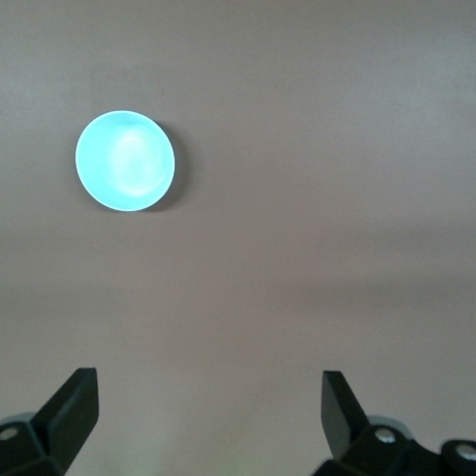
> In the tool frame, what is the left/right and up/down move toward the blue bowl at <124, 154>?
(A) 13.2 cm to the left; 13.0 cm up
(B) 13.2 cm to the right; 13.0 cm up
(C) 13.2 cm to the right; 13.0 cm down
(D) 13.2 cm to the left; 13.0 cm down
A
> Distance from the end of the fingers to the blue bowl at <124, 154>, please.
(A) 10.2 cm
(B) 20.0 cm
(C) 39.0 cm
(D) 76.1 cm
C
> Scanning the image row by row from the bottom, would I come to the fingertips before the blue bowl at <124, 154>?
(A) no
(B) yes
B
